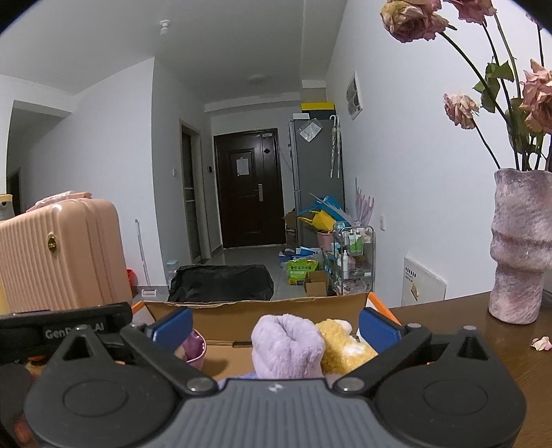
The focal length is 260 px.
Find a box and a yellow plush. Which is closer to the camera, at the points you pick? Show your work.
Box: at (317, 280), depth ≈ 209.0 cm
Yellow plush: at (345, 353), depth ≈ 21.6 cm
Depths: 21.6 < 209.0
Answer: yellow plush
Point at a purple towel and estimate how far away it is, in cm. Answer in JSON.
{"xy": [288, 344], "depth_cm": 17.3}
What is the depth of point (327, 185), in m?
2.797
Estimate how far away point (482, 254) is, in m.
0.622
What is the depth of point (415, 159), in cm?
104.0
